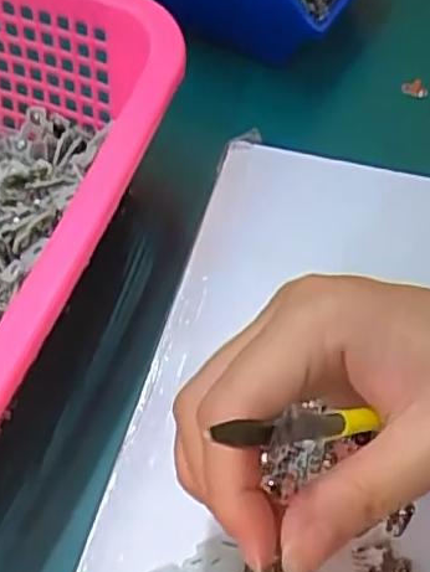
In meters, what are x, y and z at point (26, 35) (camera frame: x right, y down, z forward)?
(-0.096, -0.126, 0.398)

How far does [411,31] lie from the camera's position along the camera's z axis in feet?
2.229

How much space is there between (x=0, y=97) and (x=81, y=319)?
0.481ft

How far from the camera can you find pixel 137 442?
1.026ft

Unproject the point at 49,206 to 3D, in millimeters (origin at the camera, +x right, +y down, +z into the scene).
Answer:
(-76, -34, 343)

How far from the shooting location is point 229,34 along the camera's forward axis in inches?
18.63

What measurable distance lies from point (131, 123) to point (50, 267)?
0.091 metres

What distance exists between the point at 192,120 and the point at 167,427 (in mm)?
281

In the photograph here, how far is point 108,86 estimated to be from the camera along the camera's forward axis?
1.290ft

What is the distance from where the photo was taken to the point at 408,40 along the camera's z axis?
68.7 cm

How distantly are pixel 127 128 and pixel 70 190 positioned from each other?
0.138 feet

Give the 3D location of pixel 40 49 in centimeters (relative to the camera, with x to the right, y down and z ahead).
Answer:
(-9.0, -12.0, 40.0)

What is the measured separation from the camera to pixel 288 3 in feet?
1.397

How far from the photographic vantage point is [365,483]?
17.9 centimetres

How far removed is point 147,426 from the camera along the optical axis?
317mm

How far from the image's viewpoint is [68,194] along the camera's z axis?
1.139 feet
